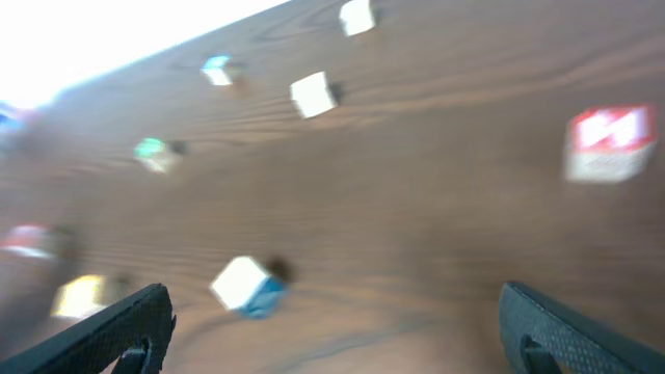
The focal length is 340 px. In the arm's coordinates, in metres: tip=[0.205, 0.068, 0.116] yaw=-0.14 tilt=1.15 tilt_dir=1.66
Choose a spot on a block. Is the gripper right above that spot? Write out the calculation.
Block: pixel (610, 139)
Going straight down, the gripper lands: below the image
Offset right in the image ≈ 0.127 m
Offset up in the image ≈ 0.110 m
Image right, in the arm's axes = (cos(yaw), sin(yaw)) = (cos(-0.14), sin(-0.14)) = (0.990, -0.140)
Image up, in the arm's axes = (-sin(yaw), cos(yaw)) = (0.140, 0.990)
Move = offset right × image right + offset up × image up = 0.127 × (0.990, -0.140) + 0.110 × (0.140, 0.990) = (0.141, 0.091) m
Goal = tip + move = (0.205, 0.068) + (0.141, 0.091) = (0.346, 0.159) m
Distance to move = √(0.141² + 0.091²) = 0.168 m
Lined up (within 0.02 m)? 0.168 ≥ 0.02, so no
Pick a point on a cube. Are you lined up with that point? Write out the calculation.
Cube: pixel (313, 98)
Going straight down, the gripper lands: below the image
Offset right in the image ≈ -0.071 m
Offset up in the image ≈ 0.257 m
Image right, in the arm's axes = (cos(yaw), sin(yaw)) = (cos(-0.14), sin(-0.14)) = (0.990, -0.140)
Image up, in the arm's axes = (-sin(yaw), cos(yaw)) = (0.140, 0.990)
Move = offset right × image right + offset up × image up = -0.071 × (0.990, -0.140) + 0.257 × (0.140, 0.990) = (-0.034, 0.264) m
Goal = tip + move = (0.205, 0.068) + (-0.034, 0.264) = (0.171, 0.332) m
Distance to move = √((-0.034)² + 0.264²) = 0.266 m
Lined up (within 0.02 m)? 0.266 ≥ 0.02, so no
